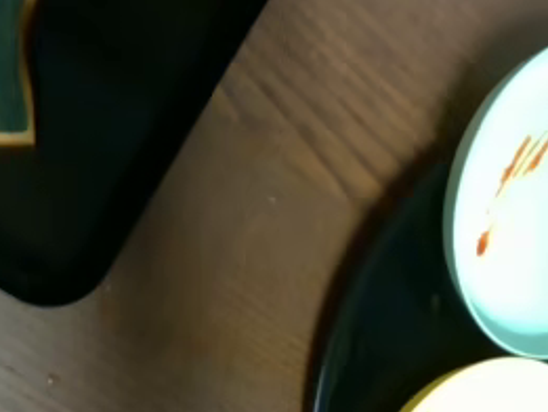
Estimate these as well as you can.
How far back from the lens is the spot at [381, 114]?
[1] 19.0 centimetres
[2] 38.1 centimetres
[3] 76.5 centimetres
[2]
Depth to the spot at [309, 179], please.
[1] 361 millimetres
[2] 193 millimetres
[1]
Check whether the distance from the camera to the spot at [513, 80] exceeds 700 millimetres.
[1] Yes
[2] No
[2]
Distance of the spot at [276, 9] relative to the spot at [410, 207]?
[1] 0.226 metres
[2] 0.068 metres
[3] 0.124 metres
[3]
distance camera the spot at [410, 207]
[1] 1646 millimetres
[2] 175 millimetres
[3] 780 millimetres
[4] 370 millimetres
[4]
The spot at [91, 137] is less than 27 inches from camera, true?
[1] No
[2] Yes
[2]
